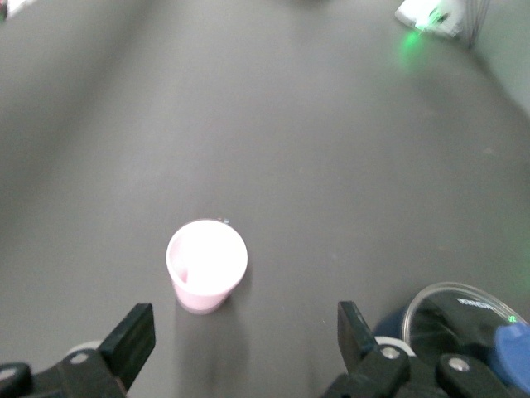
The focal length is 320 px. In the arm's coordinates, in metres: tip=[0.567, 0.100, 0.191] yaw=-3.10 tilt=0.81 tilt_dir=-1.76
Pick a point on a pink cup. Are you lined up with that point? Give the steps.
Pink cup: pixel (207, 257)
Spot straight below the gripper: (215, 390)
Error right in the picture ≈ -0.022 m
Error up in the picture ≈ 0.125 m
Picture right, in the arm's axes = (cos(yaw), sin(yaw)) = (cos(-3.10), sin(-3.10)) = (-0.999, -0.042)
Picture up, in the arm's axes = (-sin(yaw), cos(yaw)) = (0.042, -0.999)
Move = error right · picture right + error up · picture up = -0.022 · (-0.999, -0.042) + 0.125 · (0.042, -0.999) = (0.027, -0.124) m
New position = tip + move = (0.567, 0.100) + (0.027, -0.124) = (0.594, -0.024) m
Length of the move = √(0.027² + (-0.124)²) = 0.127 m
Lined up (within 0.02 m)? 0.127 ≥ 0.02, so no
